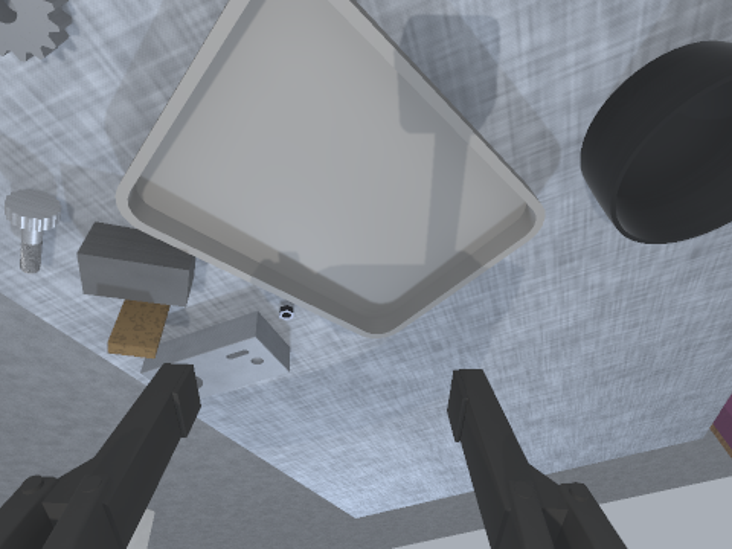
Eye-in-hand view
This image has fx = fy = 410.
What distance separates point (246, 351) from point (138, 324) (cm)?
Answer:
Around 9.8 cm
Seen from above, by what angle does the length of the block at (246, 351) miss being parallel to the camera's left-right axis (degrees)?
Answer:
Around 19°
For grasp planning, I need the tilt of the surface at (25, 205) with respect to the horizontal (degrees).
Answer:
Around 90°
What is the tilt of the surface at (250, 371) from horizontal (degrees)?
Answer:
Around 1°
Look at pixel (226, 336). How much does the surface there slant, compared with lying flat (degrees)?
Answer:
Around 89°
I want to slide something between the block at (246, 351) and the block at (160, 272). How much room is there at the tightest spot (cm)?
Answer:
Around 6.3 cm
